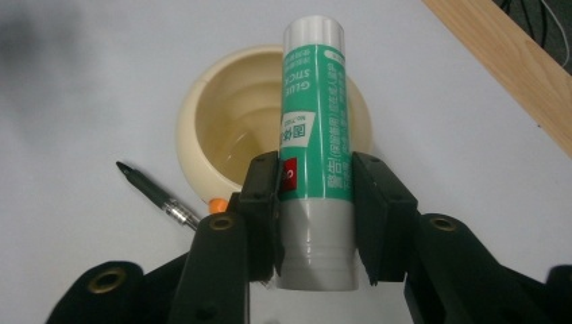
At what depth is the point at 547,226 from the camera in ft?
0.75

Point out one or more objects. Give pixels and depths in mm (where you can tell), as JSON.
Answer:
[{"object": "black pen", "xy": [151, 196], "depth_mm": 219}, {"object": "cream ribbed cup", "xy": [216, 138]}]

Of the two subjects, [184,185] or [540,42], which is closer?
[184,185]

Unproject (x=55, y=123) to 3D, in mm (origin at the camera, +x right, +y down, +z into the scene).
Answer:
(-193, -32, 245)

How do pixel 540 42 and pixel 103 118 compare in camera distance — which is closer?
pixel 103 118

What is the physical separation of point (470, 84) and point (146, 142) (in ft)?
0.97

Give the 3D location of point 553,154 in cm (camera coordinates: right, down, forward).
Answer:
(23.2, -0.6, 25.2)

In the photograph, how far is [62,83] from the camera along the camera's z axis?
0.850 ft

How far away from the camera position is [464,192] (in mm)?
237

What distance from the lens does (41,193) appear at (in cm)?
22.4

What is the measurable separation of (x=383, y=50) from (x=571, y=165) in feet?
0.62

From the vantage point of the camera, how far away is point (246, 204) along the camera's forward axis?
0.07 meters

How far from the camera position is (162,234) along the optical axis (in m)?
0.22

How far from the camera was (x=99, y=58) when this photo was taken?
0.27 m

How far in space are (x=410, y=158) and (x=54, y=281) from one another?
0.28 metres

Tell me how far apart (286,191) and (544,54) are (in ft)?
1.26

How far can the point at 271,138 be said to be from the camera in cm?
24.2

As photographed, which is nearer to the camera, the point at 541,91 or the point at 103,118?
the point at 103,118
